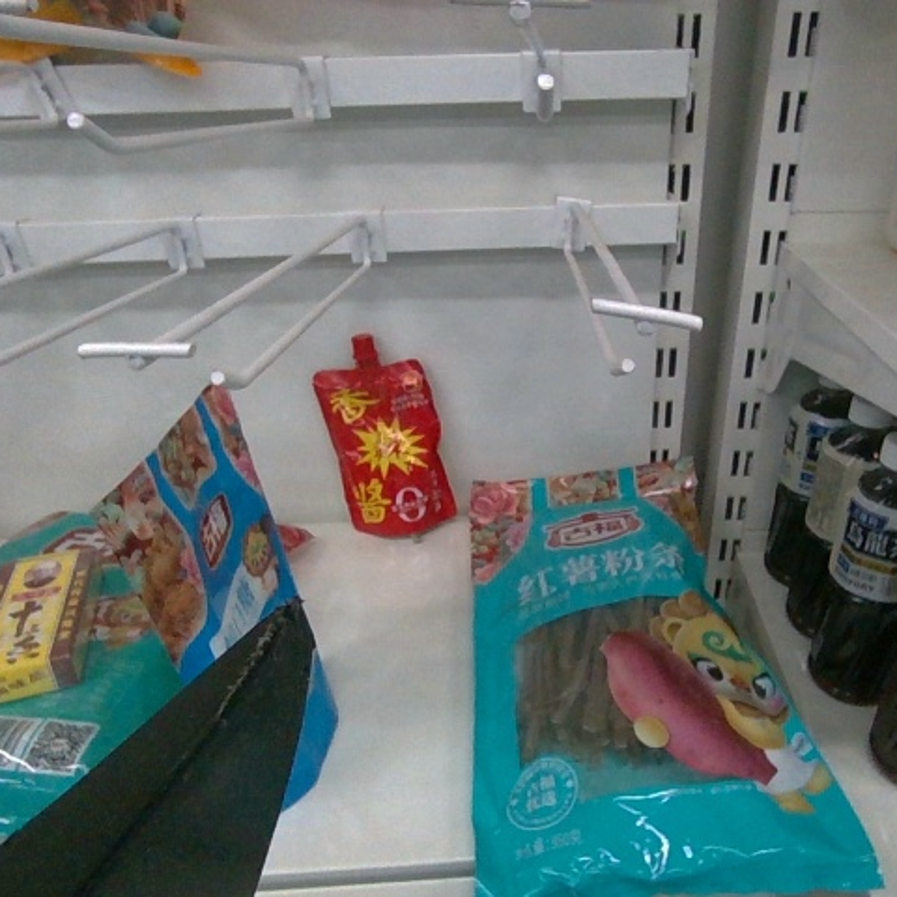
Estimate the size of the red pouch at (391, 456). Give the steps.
True span ≈ 17.9 cm
Edges: (357, 337), (414, 535)
Span in pixels = √((414 − 357)² + (535 − 337)²) = 206 px
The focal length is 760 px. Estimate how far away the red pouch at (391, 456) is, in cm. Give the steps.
Distance = focal length × true span / span in pixels = 760 × 17.9 / 206 = 66.0 cm
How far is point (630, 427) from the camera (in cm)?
67.9
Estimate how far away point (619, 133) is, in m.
0.547
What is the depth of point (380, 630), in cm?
56.7
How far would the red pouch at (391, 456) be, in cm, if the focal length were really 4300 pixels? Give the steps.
Distance = focal length × true span / span in pixels = 4300 × 17.9 / 206 = 373.6 cm
